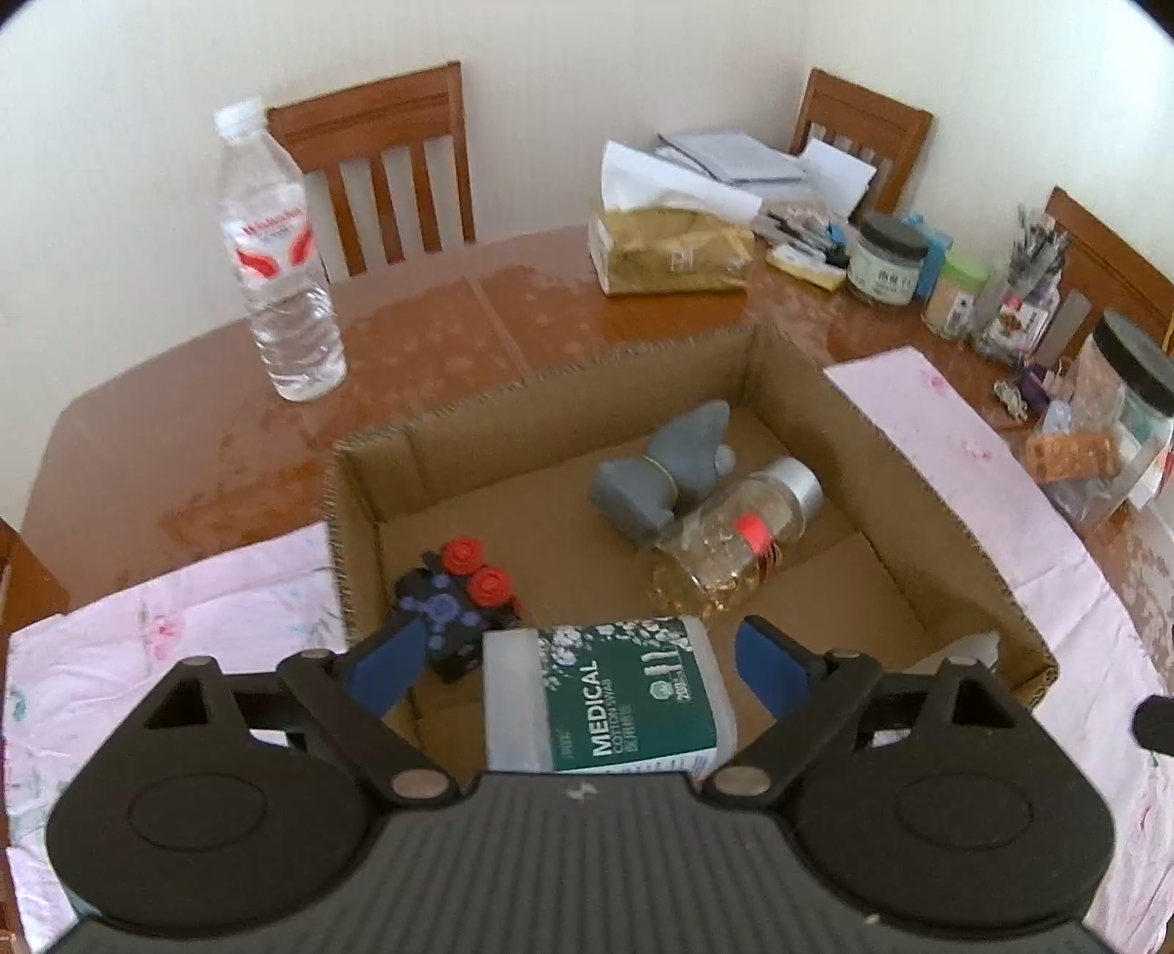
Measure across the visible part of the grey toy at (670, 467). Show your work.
Physical size ≈ 7.4 cm
Edge pixels: (607, 517), (728, 423)
Size in pixels = √((728 − 607)² + (517 − 423)²) = 153 px
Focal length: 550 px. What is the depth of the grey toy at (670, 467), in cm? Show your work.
Depth = focal length × physical size ÷ size in pixels = 550 × 7.4 ÷ 153 = 26.6 cm
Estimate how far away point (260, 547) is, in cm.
27.8
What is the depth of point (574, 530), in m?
0.280
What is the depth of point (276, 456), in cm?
33.1
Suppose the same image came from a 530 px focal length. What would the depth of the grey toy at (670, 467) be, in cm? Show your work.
Depth = focal length × physical size ÷ size in pixels = 530 × 7.4 ÷ 153 = 25.6 cm
